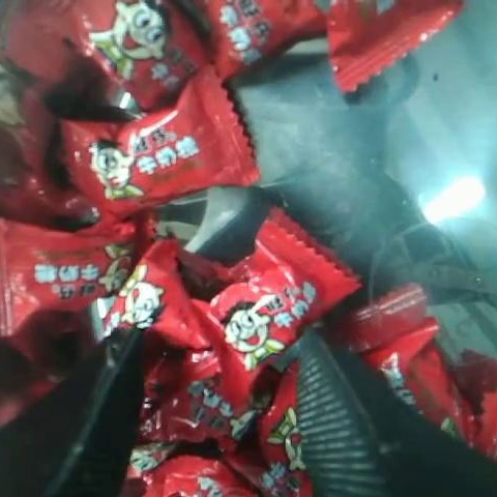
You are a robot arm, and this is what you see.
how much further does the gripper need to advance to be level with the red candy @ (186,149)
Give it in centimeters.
1.1 centimeters

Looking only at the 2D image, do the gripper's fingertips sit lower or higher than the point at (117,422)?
higher

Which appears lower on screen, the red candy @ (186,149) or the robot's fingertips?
the robot's fingertips

